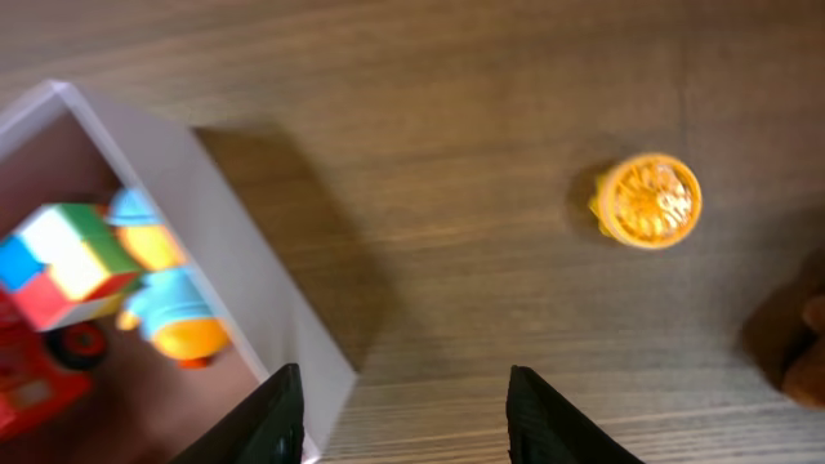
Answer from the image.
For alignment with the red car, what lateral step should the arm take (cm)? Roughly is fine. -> 20 cm to the left
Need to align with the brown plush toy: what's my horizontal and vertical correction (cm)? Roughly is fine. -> 22 cm to the right / 10 cm down
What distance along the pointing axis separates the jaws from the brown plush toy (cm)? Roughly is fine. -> 10 cm
